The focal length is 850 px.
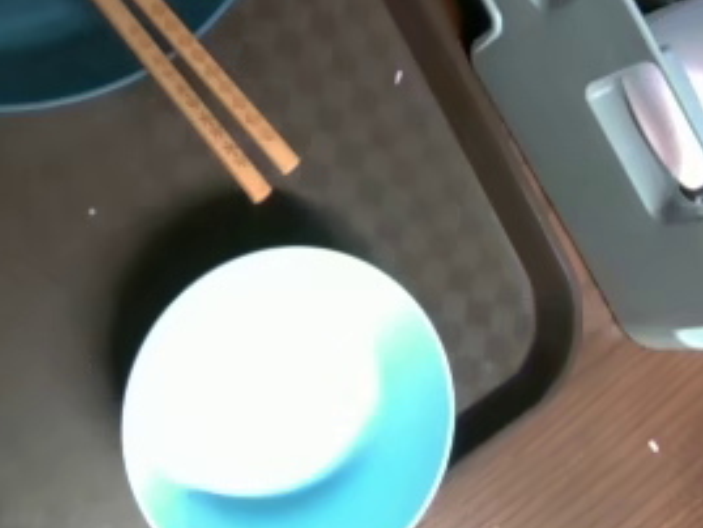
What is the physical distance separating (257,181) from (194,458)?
0.123 metres

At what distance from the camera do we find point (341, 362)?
0.350m

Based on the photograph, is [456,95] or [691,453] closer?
[456,95]

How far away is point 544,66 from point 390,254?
0.100 m

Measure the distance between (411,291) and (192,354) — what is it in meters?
0.099

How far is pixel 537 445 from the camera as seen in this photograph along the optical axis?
39.2cm

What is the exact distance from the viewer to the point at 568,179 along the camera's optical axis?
371 mm

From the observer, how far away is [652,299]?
375 mm

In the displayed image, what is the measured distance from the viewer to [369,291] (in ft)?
1.050

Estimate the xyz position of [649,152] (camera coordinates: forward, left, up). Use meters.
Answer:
(0.336, -0.118, 0.044)

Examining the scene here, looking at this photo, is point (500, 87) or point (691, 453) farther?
point (691, 453)

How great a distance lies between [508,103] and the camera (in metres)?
0.372

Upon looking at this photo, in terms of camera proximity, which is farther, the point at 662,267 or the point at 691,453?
the point at 691,453

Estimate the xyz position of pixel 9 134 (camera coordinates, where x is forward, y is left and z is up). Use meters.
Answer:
(0.314, 0.129, 0.049)

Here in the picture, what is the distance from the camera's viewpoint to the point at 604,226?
0.372m

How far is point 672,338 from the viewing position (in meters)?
0.387

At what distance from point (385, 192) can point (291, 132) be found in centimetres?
4.8

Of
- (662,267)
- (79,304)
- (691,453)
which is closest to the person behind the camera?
(79,304)

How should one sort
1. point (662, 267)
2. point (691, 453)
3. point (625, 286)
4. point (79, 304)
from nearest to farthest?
point (79, 304), point (662, 267), point (625, 286), point (691, 453)

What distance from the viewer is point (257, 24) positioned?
1.131 feet

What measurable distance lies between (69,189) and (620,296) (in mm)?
246

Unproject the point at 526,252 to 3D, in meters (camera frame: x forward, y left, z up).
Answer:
(0.385, -0.079, 0.006)

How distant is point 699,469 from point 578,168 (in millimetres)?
170
